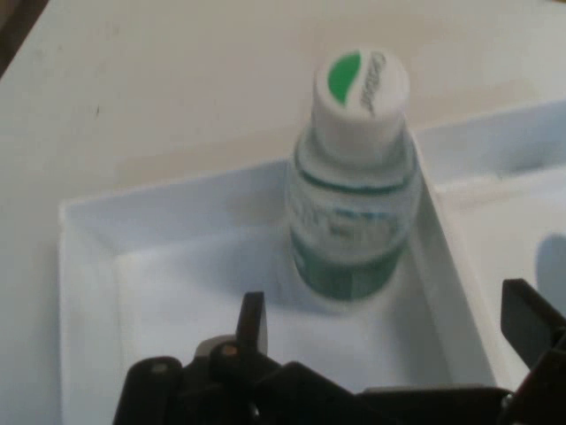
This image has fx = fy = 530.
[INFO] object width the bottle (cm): 6
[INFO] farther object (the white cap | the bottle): bottle
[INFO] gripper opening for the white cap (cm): 3
